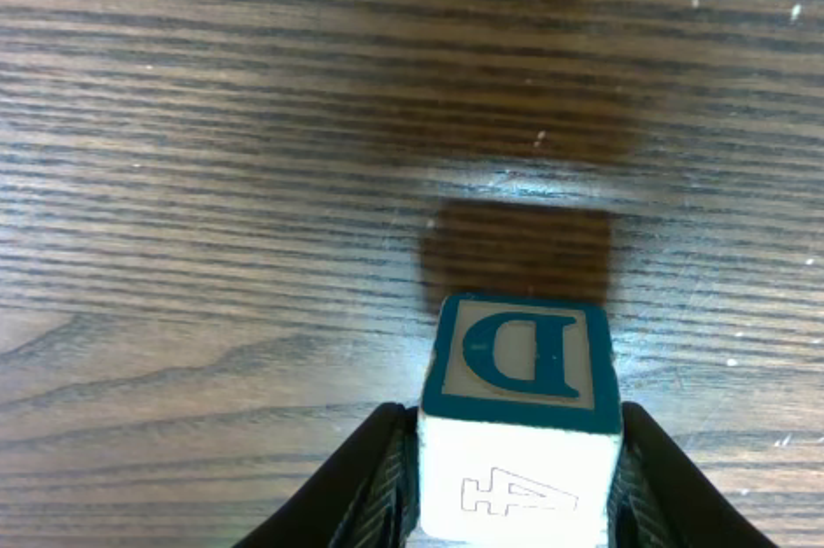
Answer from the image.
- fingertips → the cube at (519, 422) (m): 0.018
